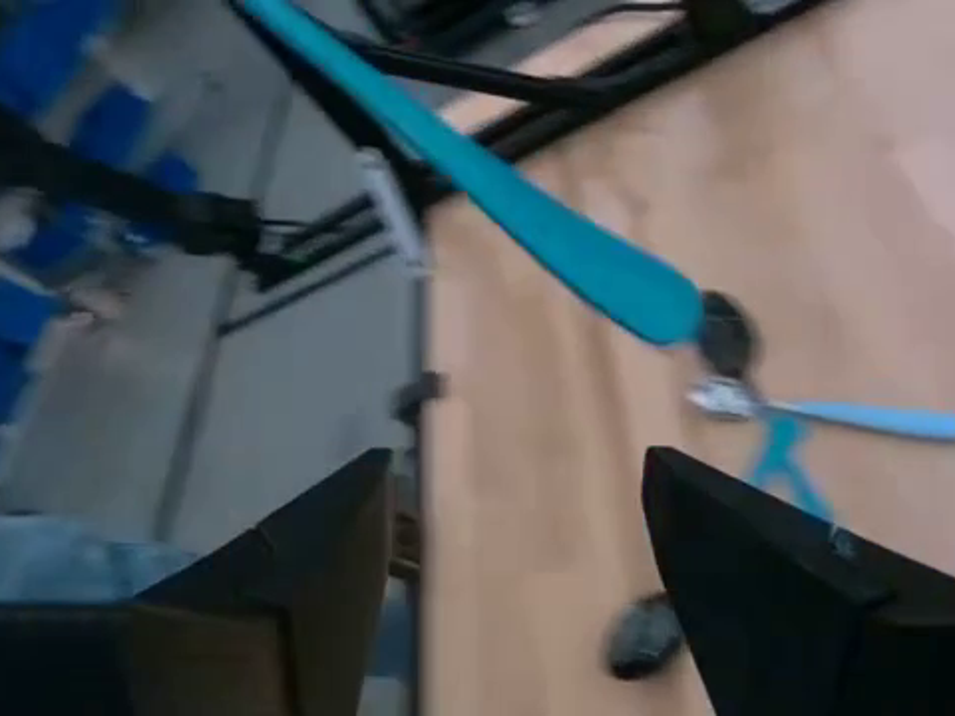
distance camera the light-blue handle at (914, 424) Answer: About 37.6cm.
Please report the left/right offset of the light-blue handle at (914, 424) from the gripper. Answer: Right by 25.9cm.
